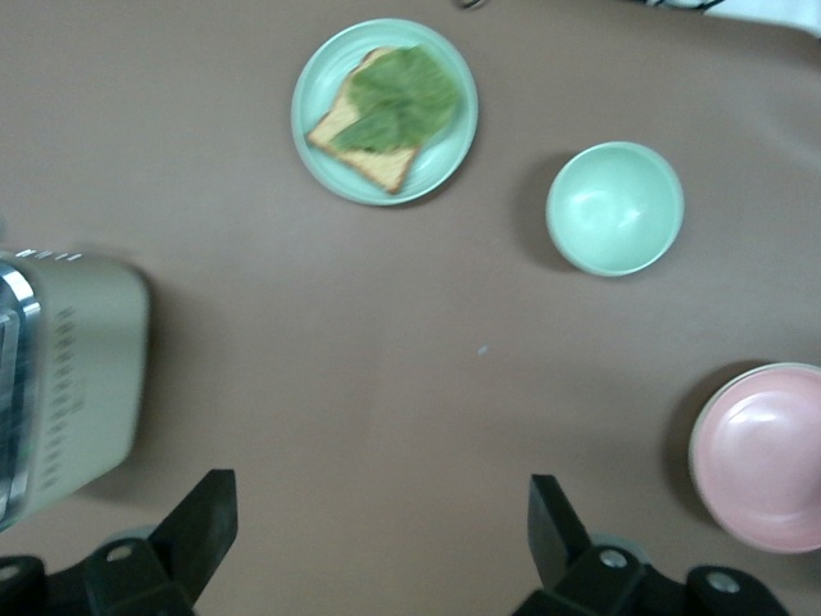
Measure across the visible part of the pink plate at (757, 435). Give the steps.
True span: about 19.0 cm
Edges: (755, 370), (755, 546)
Span in the image = 546 - 370 = 176 px
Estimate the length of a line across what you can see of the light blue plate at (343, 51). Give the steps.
True span: about 20.5 cm
Edges: (291, 112), (477, 112)
Span in the image = 477 - 291 = 186 px
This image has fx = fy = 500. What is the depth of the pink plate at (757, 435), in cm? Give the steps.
Distance from the camera = focal length * true span / span in the image = 500 * 19.0 / 176 = 54.0 cm
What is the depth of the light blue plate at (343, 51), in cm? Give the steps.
Distance from the camera = focal length * true span / span in the image = 500 * 20.5 / 186 = 55.1 cm
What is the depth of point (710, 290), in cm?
55.9
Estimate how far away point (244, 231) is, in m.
0.58
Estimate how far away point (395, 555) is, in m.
0.59
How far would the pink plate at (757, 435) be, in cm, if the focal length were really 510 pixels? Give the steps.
Distance from the camera = focal length * true span / span in the image = 510 * 19.0 / 176 = 55.1 cm
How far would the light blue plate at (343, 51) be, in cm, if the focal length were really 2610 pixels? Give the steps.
Distance from the camera = focal length * true span / span in the image = 2610 * 20.5 / 186 = 287.7 cm
